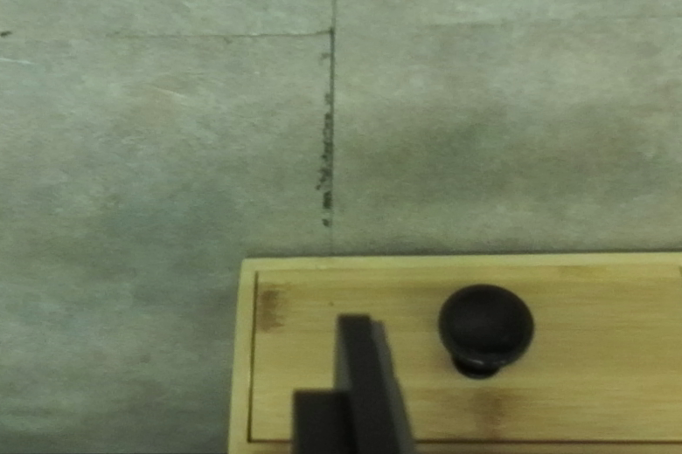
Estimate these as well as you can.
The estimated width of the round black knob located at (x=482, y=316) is 3.1 cm.
